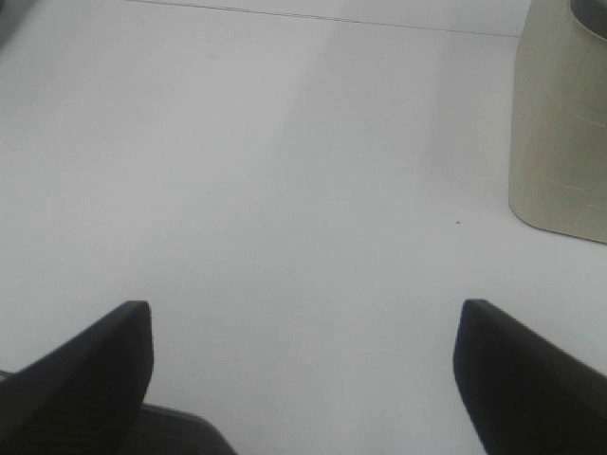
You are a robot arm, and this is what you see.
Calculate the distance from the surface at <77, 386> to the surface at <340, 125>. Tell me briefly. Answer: Measured in 3D, the distance from the surface at <77, 386> to the surface at <340, 125> is 479mm.
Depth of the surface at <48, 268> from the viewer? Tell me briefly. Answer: The surface at <48, 268> sits 416mm from the camera.
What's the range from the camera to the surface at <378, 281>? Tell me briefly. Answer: The surface at <378, 281> lies at roughly 407mm from the camera.
